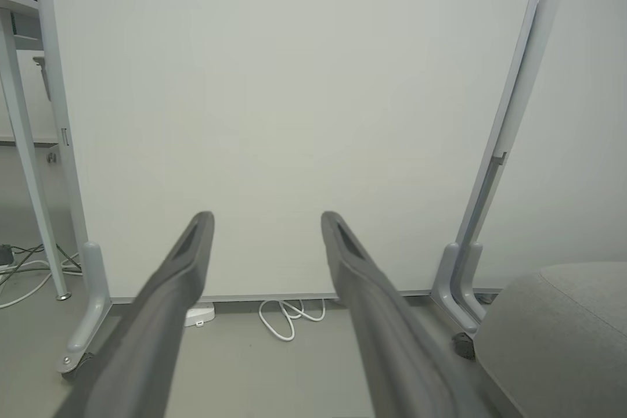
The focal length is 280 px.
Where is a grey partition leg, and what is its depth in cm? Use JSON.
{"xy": [94, 271], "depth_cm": 68.9}
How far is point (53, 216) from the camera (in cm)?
132.4
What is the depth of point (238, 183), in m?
0.66
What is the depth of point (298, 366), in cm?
67.4
